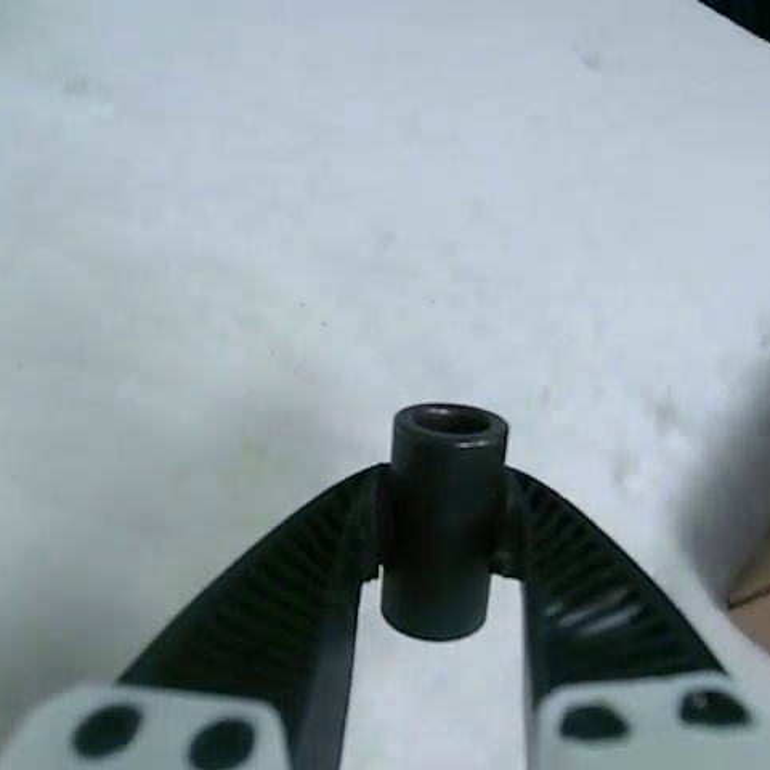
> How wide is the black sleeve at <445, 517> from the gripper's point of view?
2.0 cm
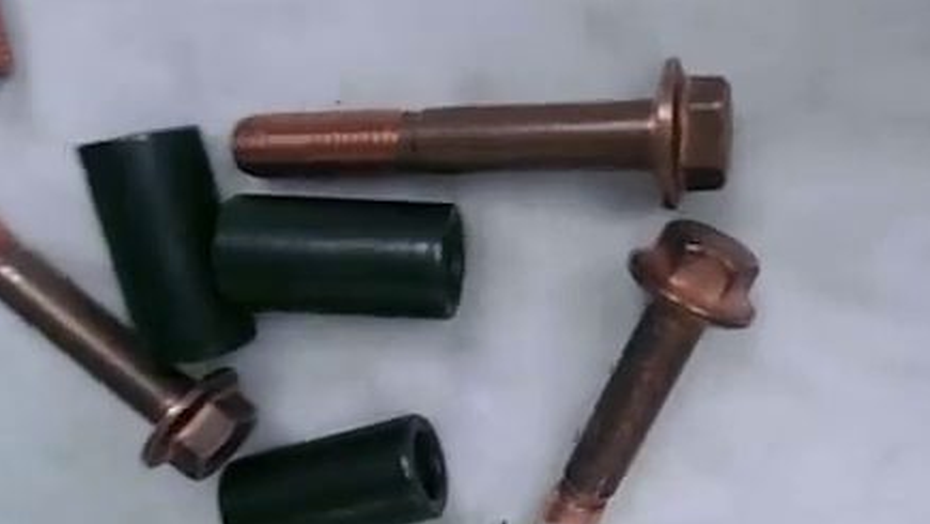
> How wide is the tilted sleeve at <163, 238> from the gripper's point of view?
1.5 cm
